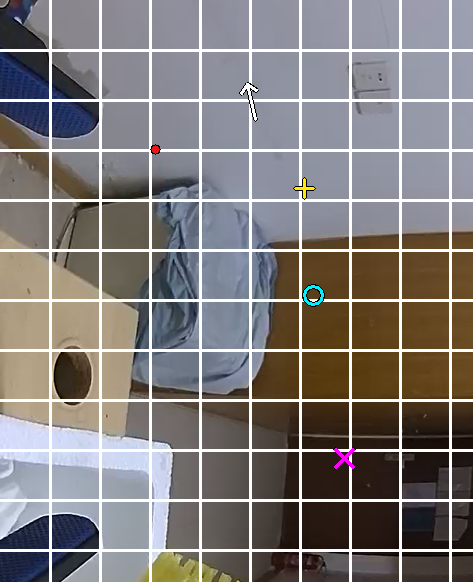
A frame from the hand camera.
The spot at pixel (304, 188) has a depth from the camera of one hundred forty-two centimetres.
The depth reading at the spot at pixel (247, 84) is one hundred one centimetres.
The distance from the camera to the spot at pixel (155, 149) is one hundred twenty-eight centimetres.
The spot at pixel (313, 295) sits one hundred sixty-eight centimetres from the camera.
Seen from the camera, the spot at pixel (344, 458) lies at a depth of three hundred seventy-six centimetres.
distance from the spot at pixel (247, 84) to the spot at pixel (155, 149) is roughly thirty-eight centimetres
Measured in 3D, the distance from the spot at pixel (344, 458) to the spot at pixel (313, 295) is two hundred sixty centimetres.
